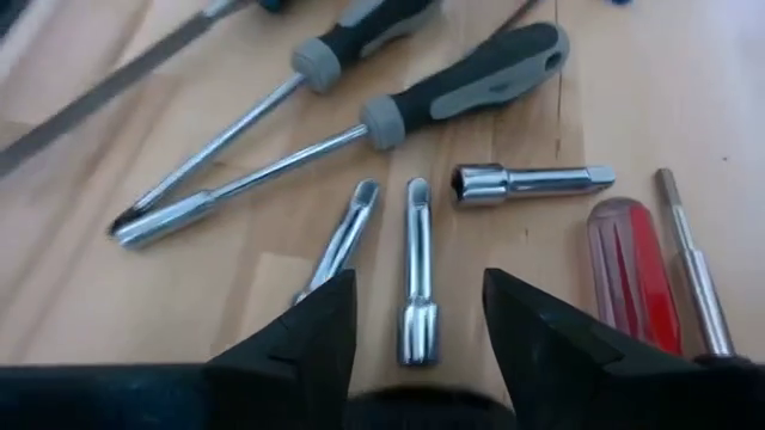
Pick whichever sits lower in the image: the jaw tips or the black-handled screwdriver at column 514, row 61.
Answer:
The jaw tips
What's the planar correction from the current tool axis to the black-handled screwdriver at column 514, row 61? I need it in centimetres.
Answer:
Right by 4.4 cm, up by 6.0 cm
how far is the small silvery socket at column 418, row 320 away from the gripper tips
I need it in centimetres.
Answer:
2.4 cm
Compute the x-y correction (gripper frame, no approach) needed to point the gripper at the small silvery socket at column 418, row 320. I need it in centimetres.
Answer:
Right by 0.1 cm, down by 2.1 cm
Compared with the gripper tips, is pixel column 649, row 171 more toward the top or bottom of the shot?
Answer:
Top
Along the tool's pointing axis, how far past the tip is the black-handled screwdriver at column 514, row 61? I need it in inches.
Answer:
3.1 in
